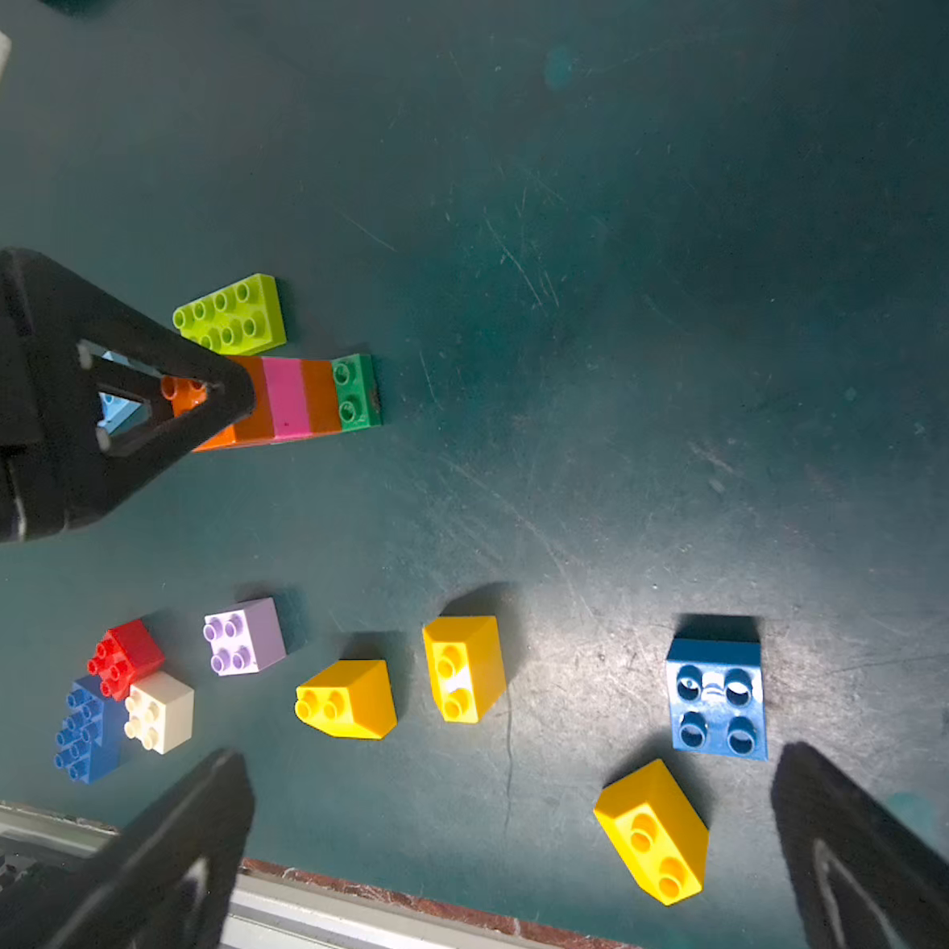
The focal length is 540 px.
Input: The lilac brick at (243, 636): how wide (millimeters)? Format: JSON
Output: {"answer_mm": 37}
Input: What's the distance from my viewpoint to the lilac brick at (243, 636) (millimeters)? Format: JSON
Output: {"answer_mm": 285}
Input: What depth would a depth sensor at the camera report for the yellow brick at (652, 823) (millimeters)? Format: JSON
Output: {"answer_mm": 195}
